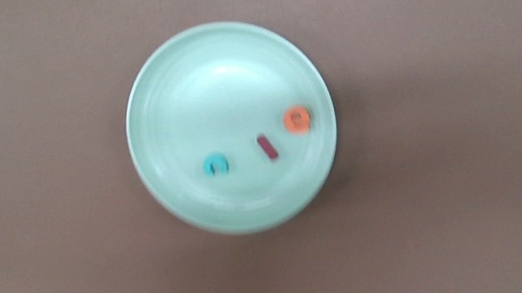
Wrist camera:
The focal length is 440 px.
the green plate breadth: 8 inches
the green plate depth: 16 inches
